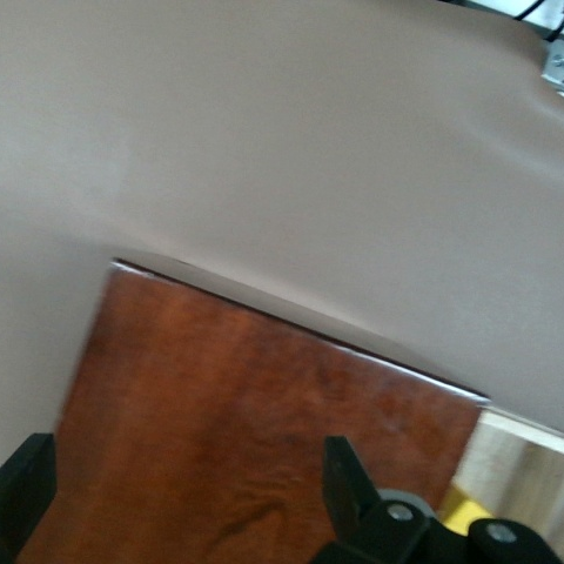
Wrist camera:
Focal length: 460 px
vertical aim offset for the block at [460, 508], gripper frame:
down 0.131 meters
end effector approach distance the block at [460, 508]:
0.185 meters
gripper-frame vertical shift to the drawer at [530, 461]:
down 0.103 meters
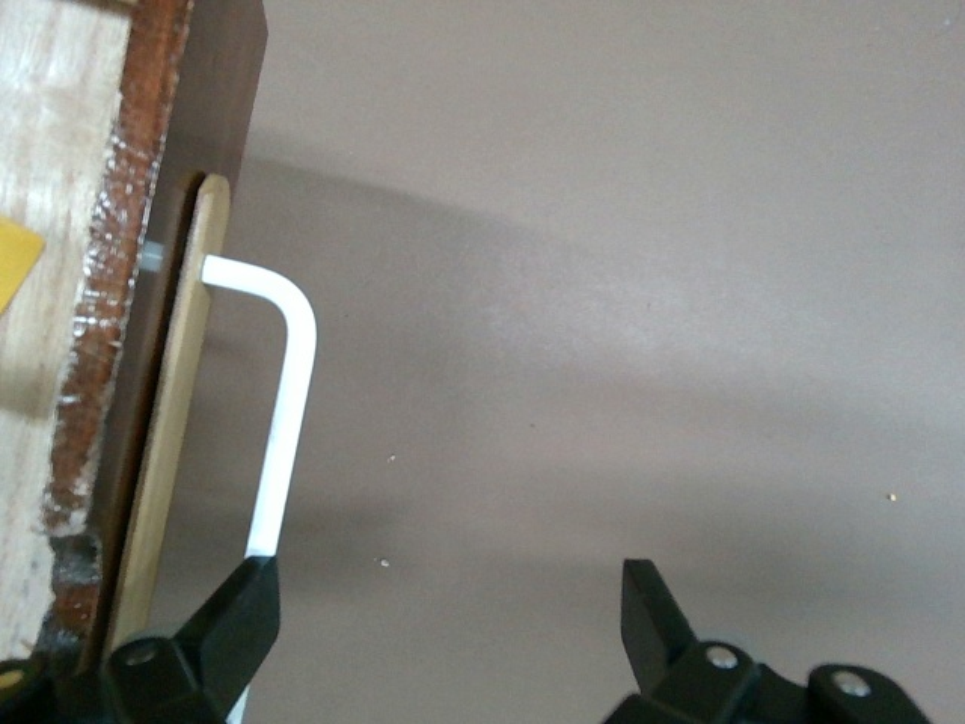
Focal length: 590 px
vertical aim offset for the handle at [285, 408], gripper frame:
up 0.055 meters
